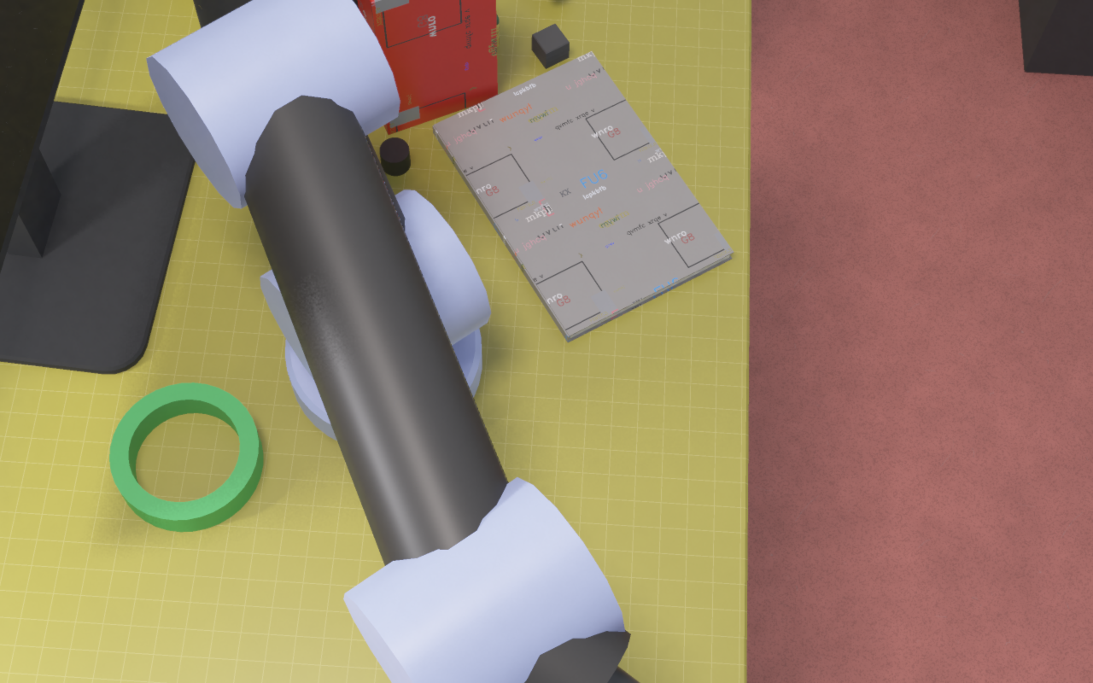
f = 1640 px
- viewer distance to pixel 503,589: 0.85 m.
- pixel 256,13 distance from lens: 0.97 m.
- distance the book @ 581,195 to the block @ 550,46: 0.13 m.
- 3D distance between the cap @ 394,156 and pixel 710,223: 0.24 m.
